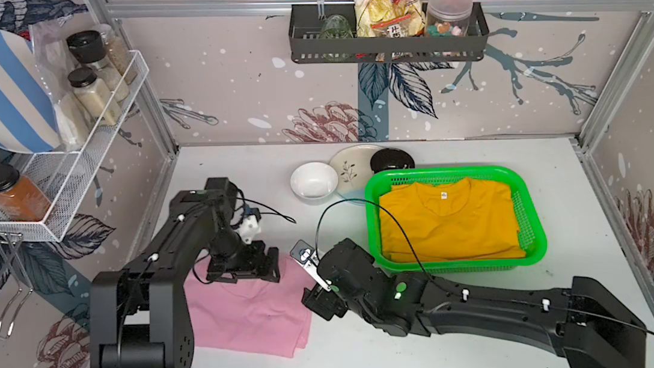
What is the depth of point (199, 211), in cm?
63.3
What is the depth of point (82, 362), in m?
0.887
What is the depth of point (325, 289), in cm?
72.1
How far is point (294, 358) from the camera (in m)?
0.857
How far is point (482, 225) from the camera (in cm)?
100.7
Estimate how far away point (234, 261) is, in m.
0.779
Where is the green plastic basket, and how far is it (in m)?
(532, 239), 0.947 m
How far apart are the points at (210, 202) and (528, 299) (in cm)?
46.1
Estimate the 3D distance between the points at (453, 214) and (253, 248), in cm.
47.6
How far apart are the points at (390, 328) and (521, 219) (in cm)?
52.6
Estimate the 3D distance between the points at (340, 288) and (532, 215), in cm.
54.7
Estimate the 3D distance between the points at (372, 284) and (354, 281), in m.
0.031
